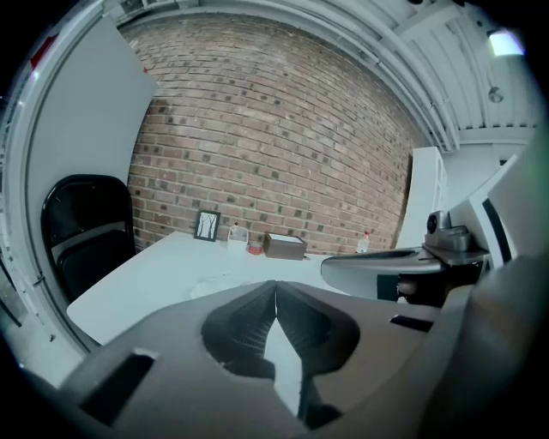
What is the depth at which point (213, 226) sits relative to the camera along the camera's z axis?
0.61 metres

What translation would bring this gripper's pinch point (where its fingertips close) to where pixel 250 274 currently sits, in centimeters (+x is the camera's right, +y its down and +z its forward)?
(-9.5, 15.2, 32.8)

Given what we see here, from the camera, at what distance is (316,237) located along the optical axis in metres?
0.79

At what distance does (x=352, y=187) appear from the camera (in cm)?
78.9

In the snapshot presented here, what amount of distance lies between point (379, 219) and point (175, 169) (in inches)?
57.49

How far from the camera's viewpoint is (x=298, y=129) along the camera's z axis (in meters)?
0.64

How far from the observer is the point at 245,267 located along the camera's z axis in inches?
18.91

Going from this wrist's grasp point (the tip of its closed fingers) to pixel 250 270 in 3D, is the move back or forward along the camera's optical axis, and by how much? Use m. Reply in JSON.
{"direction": "forward", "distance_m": 0.354}

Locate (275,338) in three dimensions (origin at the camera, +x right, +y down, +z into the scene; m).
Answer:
(0.003, 0.262, 0.221)

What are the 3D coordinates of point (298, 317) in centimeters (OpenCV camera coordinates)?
(1.6, 6.5, 7.1)

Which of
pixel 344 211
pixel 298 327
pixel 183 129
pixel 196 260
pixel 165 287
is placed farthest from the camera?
pixel 344 211

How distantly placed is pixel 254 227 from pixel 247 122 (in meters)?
0.56

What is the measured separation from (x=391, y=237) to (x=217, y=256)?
1495 mm

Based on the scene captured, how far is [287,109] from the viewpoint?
1.971 feet

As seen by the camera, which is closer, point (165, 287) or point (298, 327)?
point (298, 327)

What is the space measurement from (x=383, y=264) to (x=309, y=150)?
29.20 inches

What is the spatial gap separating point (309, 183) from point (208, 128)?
24.33 inches

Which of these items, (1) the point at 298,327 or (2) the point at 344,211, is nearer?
(1) the point at 298,327

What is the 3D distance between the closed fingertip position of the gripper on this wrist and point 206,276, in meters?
0.36

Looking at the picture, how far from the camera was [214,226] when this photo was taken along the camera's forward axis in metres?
0.61

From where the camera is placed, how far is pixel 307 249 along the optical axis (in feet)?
2.62

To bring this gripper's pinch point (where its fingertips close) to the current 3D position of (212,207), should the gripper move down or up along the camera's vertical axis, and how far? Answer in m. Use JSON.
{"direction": "up", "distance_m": 0.108}

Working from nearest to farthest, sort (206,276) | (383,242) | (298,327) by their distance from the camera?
(298,327) < (206,276) < (383,242)

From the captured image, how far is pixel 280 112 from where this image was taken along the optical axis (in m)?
0.60

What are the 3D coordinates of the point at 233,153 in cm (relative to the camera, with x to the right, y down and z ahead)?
(-20.3, -32.0, 59.4)

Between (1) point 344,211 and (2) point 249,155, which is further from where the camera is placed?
(1) point 344,211

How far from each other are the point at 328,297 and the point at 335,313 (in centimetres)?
1.4
